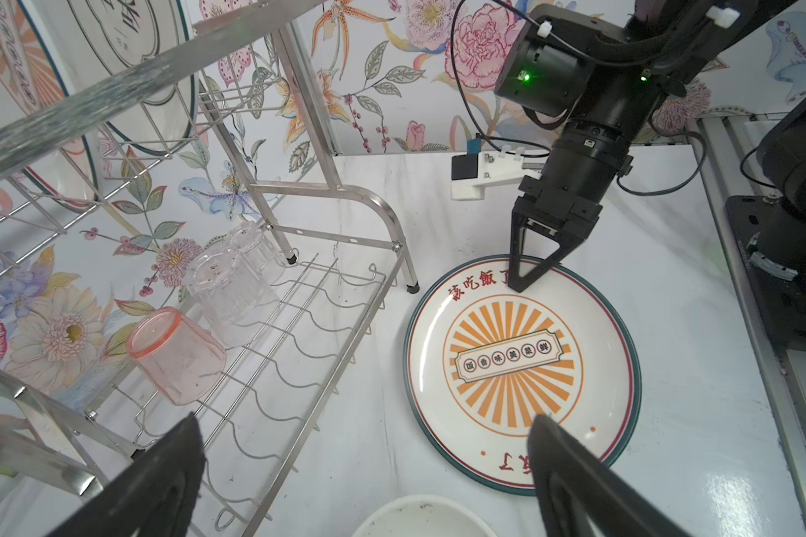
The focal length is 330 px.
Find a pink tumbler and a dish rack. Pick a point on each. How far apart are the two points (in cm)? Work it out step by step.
Pink tumbler: at (178, 354), depth ≈ 33.7 cm
Dish rack: at (257, 414), depth ≈ 38.6 cm
Gap in the image plane ≈ 10.2 cm
Depth gap = 38.6 - 33.7 = 4.9 cm
Distance = √(gap in the image plane² + depth gap²) = √(10.2² + 4.9²) = 11.3 cm
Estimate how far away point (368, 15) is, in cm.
66.9
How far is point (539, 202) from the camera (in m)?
0.30
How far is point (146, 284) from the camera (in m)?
0.57
